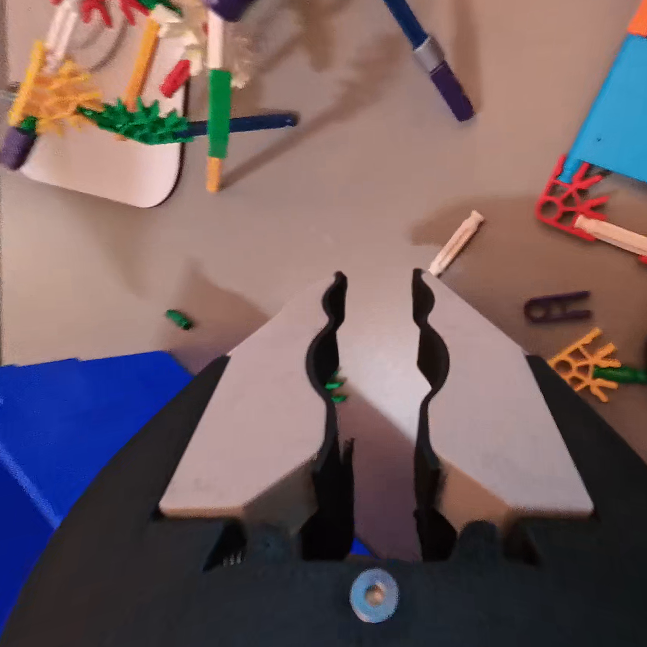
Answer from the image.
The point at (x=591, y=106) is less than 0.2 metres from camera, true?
yes
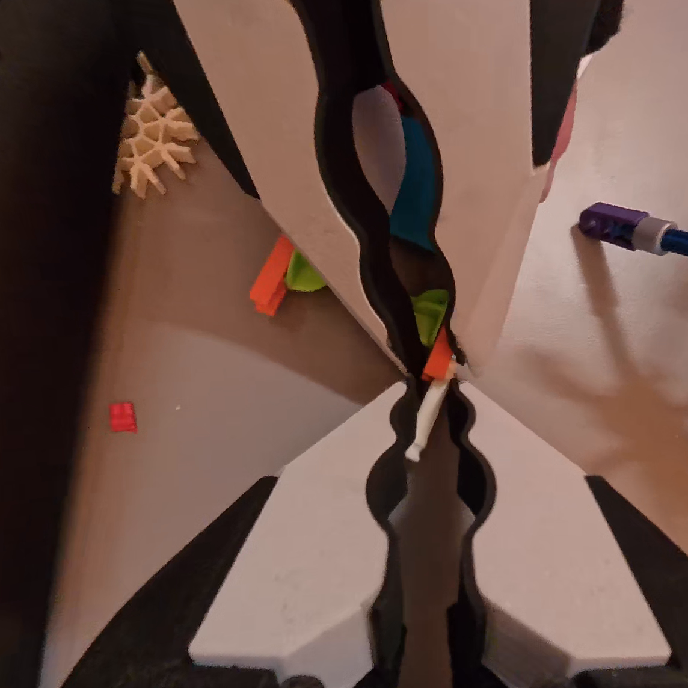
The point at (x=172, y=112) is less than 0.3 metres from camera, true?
yes
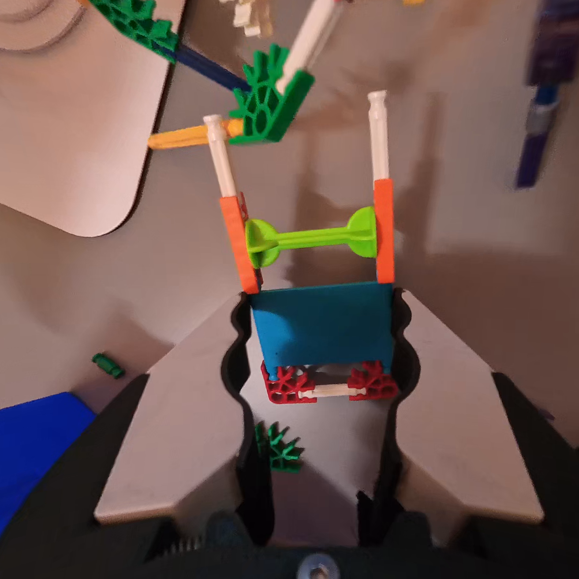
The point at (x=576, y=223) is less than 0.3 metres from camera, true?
yes
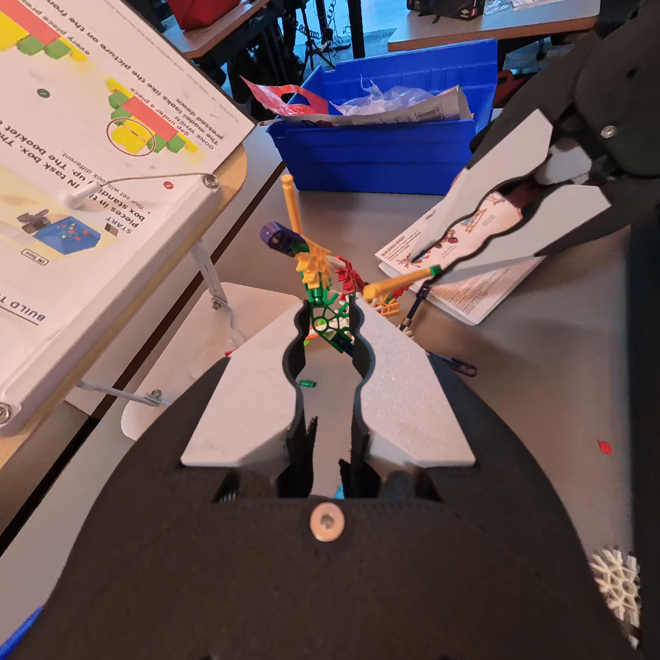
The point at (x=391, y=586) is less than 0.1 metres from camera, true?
yes
